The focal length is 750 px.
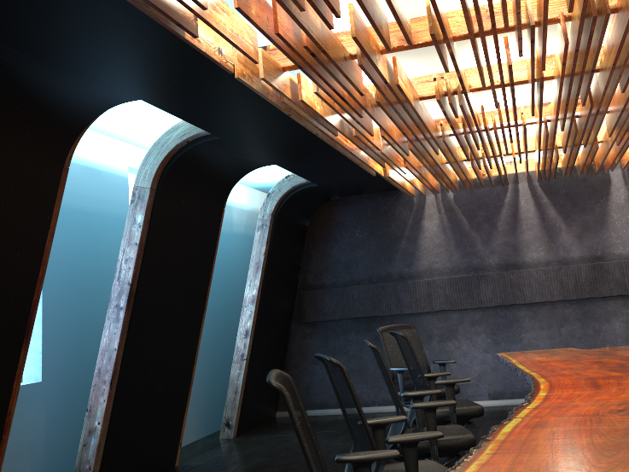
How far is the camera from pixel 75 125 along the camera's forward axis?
17.4ft

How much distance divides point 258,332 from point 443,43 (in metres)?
6.12

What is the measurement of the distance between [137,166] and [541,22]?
5935 mm

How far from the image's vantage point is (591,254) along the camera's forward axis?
10.4 m

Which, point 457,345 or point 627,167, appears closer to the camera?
point 627,167

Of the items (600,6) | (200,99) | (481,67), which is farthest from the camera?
(200,99)

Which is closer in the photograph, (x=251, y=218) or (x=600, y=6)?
(x=600, y=6)

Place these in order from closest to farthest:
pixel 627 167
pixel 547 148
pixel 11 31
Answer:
pixel 11 31 < pixel 547 148 < pixel 627 167

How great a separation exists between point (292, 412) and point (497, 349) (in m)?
8.08

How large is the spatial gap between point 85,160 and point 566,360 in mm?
5164

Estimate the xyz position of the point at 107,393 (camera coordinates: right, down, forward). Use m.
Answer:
(-1.79, 1.34, 6.73)

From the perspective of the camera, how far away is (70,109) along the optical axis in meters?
5.11

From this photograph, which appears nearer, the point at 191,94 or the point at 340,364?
the point at 340,364

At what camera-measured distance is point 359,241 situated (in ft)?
37.0

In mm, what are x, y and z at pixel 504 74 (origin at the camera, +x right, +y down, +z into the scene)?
(1544, -1297, 5961)

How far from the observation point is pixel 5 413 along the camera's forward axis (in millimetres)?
5387

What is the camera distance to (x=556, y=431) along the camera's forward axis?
3.72 meters

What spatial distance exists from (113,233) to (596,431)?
596 cm

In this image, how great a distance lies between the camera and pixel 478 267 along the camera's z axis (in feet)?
35.4

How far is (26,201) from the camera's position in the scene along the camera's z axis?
5.13m

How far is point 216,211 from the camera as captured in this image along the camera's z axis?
322 inches

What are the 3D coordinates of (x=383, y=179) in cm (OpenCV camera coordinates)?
(91, -74, 993)

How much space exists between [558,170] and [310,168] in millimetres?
3984
